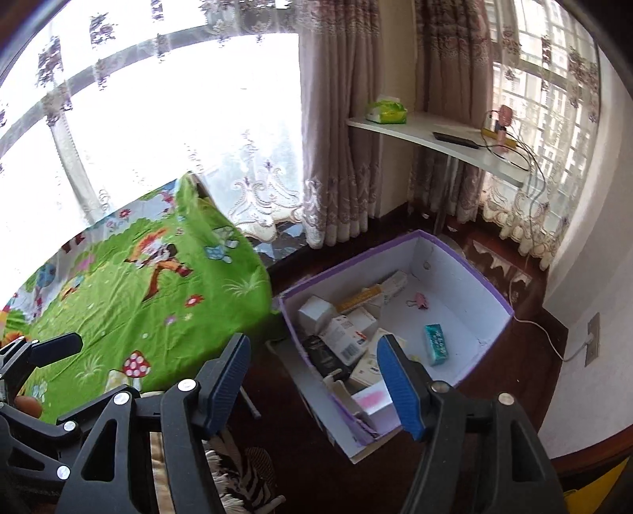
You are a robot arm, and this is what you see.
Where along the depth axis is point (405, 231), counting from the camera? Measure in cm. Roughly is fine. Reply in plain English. The depth of point (405, 231) is 137 centimetres.
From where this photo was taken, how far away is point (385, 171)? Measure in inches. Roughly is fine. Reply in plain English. The distance from the camera to point (385, 171) is 47 inches.
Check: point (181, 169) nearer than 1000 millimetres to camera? Yes
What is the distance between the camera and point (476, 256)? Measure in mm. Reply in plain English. Relative to the camera, point (476, 256) sits at a depth of 1238 millimetres.
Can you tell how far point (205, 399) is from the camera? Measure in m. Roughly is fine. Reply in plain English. The camera is separated from point (205, 399) by 0.07 metres.
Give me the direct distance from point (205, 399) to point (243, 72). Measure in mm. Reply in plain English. Between point (205, 399) and point (243, 72), the distance is 968 millimetres.
